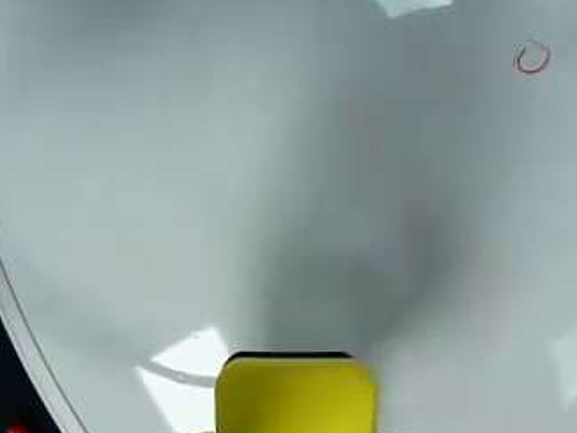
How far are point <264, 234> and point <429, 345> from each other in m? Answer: 0.099 m
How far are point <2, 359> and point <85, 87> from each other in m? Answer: 0.168 m
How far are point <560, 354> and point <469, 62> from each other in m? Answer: 0.182 m
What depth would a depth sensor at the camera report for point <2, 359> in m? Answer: 0.165 m
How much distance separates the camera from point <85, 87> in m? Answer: 0.181 m
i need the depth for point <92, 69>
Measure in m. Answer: 0.183 m
